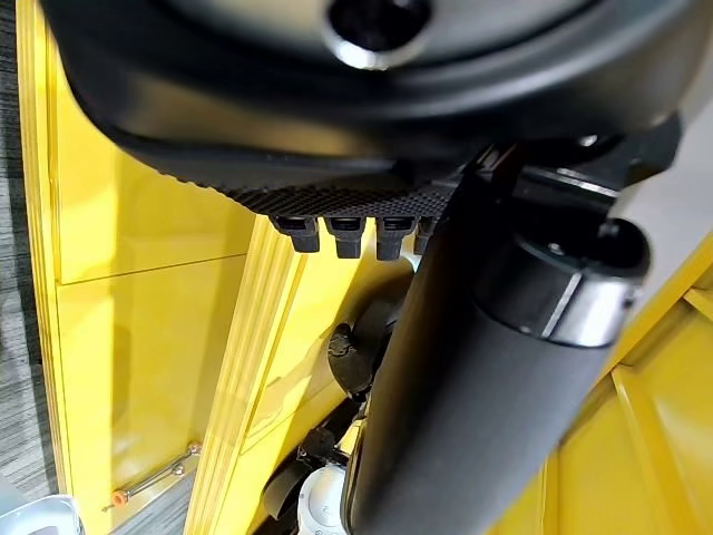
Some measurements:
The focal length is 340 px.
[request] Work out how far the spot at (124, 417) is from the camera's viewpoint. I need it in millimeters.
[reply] 781 mm
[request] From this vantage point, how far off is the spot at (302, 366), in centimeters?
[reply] 41.2 cm
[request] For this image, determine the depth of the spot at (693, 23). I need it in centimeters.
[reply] 3.6 cm
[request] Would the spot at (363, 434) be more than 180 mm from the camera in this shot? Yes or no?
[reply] No
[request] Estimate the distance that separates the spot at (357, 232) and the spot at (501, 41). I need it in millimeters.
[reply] 104 mm
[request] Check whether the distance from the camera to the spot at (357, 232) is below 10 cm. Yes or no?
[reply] No
